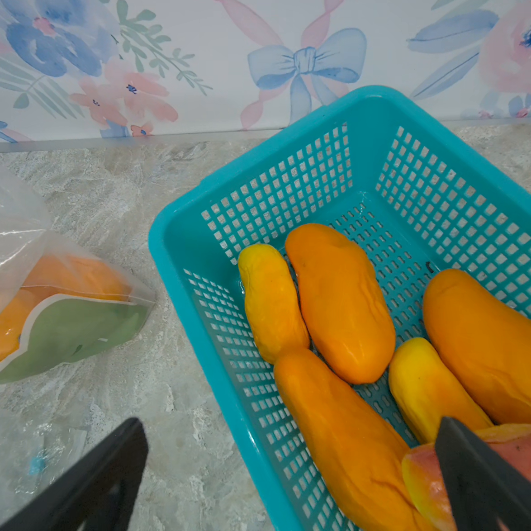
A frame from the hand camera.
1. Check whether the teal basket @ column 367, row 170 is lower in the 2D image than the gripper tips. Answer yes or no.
No.
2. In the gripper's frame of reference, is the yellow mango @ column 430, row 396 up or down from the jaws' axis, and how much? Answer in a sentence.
For the arm to point straight at the yellow mango @ column 430, row 396, its up/down shift in the tool frame is 10.8 cm down.
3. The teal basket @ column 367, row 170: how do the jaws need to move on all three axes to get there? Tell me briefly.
Looks like 8.0 cm right, 1.7 cm up and 29.9 cm forward.
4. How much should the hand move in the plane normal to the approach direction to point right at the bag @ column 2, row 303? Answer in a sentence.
To center the bag @ column 2, row 303 on the tool axis, the gripper moves 18.7 cm left and 2.1 cm down.
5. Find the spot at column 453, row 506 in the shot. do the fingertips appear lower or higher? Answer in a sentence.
In the shot, the fingertips appear higher than the spot at column 453, row 506.
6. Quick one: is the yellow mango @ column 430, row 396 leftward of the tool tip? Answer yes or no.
No.
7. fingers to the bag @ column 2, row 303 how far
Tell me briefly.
approx 21.2 cm
